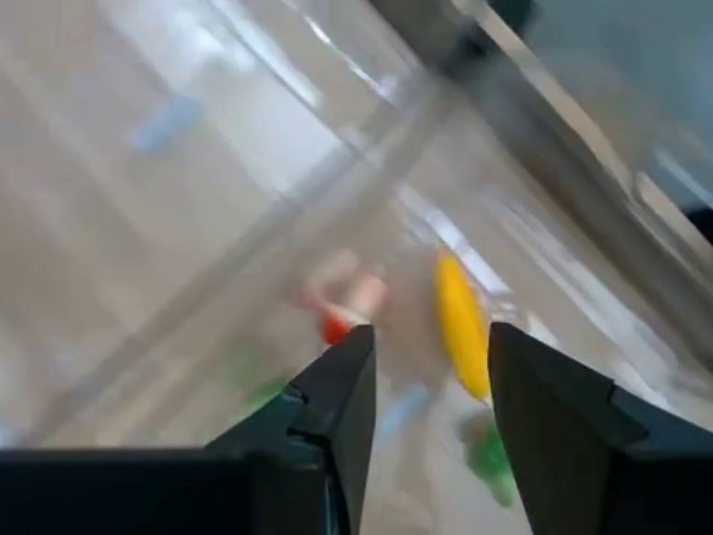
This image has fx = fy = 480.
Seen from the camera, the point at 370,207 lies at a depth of 9 in.
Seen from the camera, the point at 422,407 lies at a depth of 9 in.
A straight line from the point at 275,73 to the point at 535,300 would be 6 in long.
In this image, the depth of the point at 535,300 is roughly 9 in.
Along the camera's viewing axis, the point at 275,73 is 9 in out.
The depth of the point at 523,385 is 3 in.
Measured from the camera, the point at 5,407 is 10 in away.
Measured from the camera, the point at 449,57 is 9 in away.
